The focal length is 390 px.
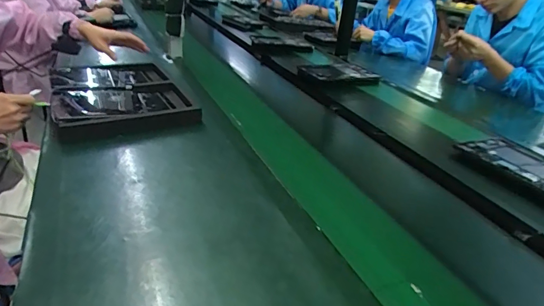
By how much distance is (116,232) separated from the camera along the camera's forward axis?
54.0cm

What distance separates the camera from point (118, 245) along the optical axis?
52.1 cm

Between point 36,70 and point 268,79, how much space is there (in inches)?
37.46

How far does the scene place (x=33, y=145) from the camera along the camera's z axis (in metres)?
1.062

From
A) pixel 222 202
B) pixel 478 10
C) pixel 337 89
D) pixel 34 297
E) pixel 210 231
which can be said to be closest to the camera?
pixel 34 297

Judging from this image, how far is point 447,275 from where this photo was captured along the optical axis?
524 mm

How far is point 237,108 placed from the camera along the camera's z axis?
3.744 ft

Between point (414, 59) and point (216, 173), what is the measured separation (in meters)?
1.443

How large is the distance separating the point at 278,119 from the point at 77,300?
67.0 centimetres

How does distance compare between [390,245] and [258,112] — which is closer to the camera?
[390,245]

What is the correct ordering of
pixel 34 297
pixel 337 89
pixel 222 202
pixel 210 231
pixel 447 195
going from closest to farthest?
pixel 34 297 → pixel 210 231 → pixel 222 202 → pixel 447 195 → pixel 337 89

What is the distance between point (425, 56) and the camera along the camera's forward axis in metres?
1.818

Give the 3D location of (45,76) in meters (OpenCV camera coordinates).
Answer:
(-0.911, -0.306, 1.571)

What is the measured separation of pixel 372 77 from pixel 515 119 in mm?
578

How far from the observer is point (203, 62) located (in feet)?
4.495

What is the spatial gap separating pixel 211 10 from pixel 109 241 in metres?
1.918

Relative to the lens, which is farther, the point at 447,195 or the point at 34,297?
the point at 447,195

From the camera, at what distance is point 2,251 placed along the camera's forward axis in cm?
85.9

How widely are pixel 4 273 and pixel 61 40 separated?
582 mm

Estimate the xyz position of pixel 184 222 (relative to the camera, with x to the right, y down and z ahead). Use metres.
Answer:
(-0.130, 0.104, 0.583)

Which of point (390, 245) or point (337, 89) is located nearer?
point (390, 245)

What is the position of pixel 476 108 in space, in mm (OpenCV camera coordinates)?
(791, -171, 1516)

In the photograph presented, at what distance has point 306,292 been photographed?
1.554 feet
